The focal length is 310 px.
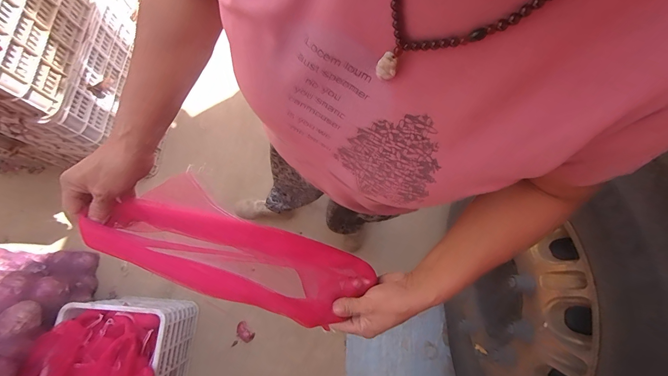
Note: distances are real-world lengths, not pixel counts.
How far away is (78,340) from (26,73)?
30.70 inches

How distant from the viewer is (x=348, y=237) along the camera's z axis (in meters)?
1.373

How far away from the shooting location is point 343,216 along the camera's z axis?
4.245 ft

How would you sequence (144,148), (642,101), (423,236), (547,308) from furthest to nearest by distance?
(423,236)
(547,308)
(144,148)
(642,101)

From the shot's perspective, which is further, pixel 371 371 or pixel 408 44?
pixel 371 371

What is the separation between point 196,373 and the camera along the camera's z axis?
119.5 centimetres

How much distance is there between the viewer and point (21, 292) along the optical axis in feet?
2.963

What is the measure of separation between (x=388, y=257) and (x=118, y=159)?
118.6 centimetres

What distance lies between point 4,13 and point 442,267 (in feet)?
3.561

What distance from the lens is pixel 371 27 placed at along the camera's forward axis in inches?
7.26

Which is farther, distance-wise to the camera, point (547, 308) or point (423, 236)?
point (423, 236)

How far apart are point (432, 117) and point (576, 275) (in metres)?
0.624

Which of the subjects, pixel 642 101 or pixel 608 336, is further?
pixel 608 336

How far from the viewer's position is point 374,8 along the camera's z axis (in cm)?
17.4

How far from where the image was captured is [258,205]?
1289 mm

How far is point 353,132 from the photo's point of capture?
256mm

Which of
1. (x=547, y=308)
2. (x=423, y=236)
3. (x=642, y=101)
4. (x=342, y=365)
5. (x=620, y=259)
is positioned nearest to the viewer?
(x=642, y=101)

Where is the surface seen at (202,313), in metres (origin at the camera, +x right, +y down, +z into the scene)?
(-0.537, 0.509, 1.248)

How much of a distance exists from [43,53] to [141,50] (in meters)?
0.748

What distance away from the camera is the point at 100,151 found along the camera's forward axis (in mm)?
355

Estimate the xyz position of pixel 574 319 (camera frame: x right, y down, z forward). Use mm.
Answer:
(485, 265, 618)

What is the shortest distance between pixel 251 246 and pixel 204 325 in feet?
3.340

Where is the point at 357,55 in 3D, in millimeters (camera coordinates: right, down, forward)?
(16, -89, 206)
